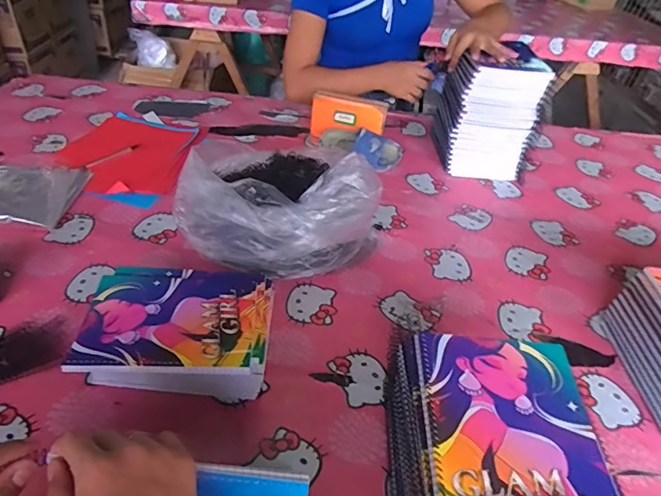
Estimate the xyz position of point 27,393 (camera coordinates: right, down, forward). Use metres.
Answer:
(-0.357, 0.171, 0.553)

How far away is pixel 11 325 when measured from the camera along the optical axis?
63.1 cm

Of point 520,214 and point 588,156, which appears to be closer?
point 520,214

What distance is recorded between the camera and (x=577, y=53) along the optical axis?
92.29 inches

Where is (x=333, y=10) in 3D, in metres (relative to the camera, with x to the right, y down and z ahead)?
(0.005, -0.580, 1.176)

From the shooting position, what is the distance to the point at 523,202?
1025mm

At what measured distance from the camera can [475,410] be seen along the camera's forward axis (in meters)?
0.437

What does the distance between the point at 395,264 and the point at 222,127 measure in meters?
0.605

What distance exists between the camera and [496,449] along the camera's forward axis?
412 millimetres

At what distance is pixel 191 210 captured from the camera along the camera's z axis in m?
0.731

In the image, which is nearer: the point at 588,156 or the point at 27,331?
the point at 27,331

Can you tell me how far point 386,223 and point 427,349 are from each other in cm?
44.9

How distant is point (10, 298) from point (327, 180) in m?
0.487

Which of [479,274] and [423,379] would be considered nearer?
[423,379]

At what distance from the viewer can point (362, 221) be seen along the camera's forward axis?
0.746m

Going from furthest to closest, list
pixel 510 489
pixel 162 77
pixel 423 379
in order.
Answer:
pixel 162 77 → pixel 423 379 → pixel 510 489

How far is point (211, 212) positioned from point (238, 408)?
0.948 feet

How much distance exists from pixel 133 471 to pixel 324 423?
0.292 metres

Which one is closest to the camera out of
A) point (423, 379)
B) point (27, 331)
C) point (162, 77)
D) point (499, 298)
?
point (423, 379)

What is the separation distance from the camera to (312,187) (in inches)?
28.66

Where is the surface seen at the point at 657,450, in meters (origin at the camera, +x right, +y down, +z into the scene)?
(0.392, 0.243, 0.603)

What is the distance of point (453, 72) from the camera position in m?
1.064

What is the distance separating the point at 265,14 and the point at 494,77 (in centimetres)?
152.6
